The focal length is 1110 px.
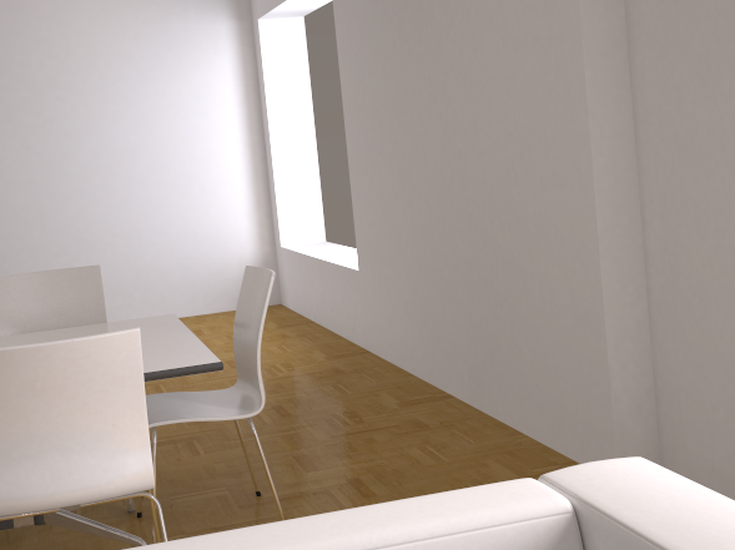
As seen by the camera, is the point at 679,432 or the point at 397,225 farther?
the point at 397,225

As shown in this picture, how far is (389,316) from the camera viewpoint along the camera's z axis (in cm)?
669

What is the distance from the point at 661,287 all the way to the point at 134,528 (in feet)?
7.08

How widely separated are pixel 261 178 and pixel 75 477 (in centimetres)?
668

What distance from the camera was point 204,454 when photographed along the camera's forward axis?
5121 mm

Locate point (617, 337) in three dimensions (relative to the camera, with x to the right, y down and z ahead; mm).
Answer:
(925, 229, 4158)

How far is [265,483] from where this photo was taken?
15.1 ft

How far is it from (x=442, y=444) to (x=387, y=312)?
1.87 metres

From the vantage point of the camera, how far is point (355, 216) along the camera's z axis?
713 cm

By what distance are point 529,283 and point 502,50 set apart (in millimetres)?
996

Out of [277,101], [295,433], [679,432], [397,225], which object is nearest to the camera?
[679,432]

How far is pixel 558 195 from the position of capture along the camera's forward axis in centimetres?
436

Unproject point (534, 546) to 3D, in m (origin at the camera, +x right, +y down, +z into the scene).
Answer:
(0.23, 0.37, 1.53)

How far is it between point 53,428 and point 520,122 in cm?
243

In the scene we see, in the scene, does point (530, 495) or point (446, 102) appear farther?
point (446, 102)

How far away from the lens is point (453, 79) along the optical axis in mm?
5230

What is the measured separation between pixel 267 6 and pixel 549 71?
492 cm

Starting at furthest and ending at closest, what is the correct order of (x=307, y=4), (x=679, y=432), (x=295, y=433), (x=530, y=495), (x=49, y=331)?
1. (x=307, y=4)
2. (x=295, y=433)
3. (x=49, y=331)
4. (x=679, y=432)
5. (x=530, y=495)

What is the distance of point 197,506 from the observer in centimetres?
438

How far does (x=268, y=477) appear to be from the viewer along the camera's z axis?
3906 mm

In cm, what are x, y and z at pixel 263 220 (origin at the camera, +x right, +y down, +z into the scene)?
(-90, -48, 959)

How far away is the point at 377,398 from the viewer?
5905 mm

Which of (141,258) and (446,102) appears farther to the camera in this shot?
(141,258)
